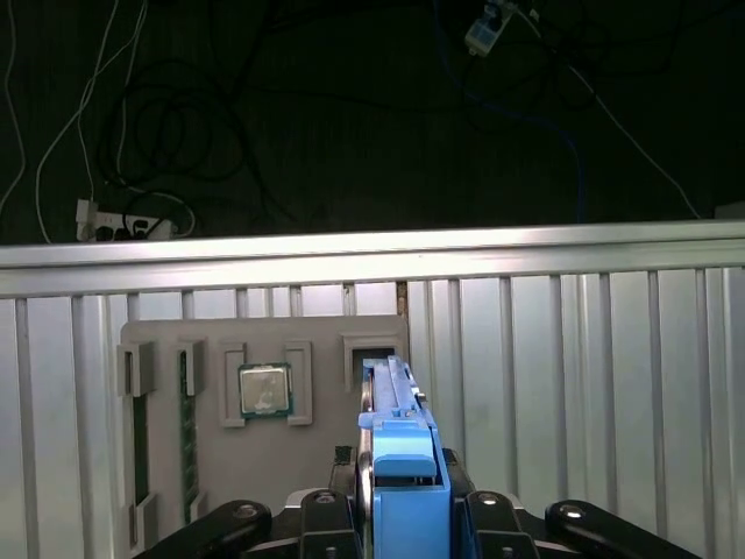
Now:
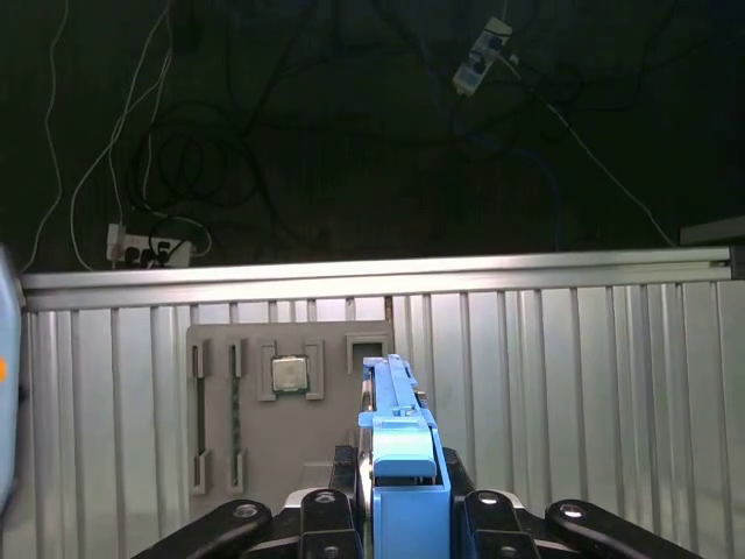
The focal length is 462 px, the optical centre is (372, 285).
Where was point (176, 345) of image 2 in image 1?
[108, 349]
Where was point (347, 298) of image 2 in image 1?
[344, 284]
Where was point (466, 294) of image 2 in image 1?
[507, 279]
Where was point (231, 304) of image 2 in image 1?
[183, 292]
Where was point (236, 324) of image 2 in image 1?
[191, 320]
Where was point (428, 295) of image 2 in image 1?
[456, 280]
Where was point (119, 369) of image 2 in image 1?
[29, 383]
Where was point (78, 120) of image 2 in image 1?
[42, 82]
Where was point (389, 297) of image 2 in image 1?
[402, 283]
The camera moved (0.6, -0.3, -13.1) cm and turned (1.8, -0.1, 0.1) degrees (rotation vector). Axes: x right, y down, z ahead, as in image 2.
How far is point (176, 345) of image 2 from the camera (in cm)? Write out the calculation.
Same point in image 1: (108, 349)
Lens distortion: small
Without the rotation = (108, 349) rotated by (-1.8, 0.1, -0.1) degrees = (108, 364)
Parallax in x = 108 - 176 = -68 px
Pixels from centre = 108 - 372 = -264 px
Depth = (focal length * move right - pixels from centre * move ahead) / parallax = (462 * 0.6 - (-264) * (-13.1)) / (-68) = (277.2 - 3458.4) / (-68) = -3181.2 / (-68) = 46.8 cm
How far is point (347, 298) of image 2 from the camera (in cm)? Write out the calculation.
Same point in image 1: (344, 284)
Lens distortion: small
Without the rotation = (344, 284) rotated by (-1.8, 0.1, -0.1) degrees = (345, 299)
Parallax in x = 345 - 347 = -2 px, too small to triangulate
Depth ≈ 47.8 cm
